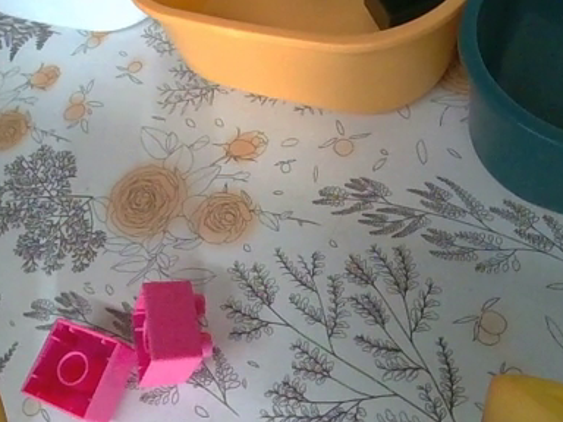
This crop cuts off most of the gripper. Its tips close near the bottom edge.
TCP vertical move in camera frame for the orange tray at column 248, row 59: up
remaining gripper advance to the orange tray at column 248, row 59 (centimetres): 18
